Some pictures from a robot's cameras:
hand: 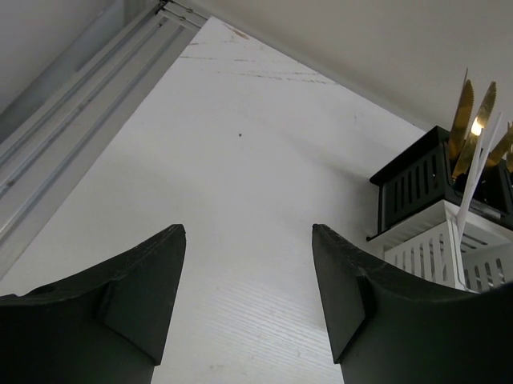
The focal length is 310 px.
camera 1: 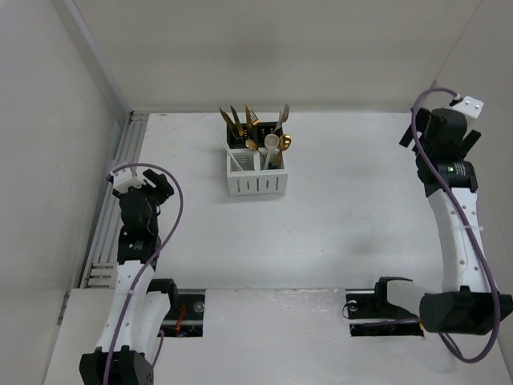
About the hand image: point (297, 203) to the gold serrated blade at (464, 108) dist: 21 cm
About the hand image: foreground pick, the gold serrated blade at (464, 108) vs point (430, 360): Point (430, 360)
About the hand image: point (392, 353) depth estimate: 6 cm
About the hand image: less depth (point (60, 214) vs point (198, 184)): Point (60, 214)
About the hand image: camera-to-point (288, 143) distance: 45 cm
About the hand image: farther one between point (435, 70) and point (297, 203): Point (435, 70)
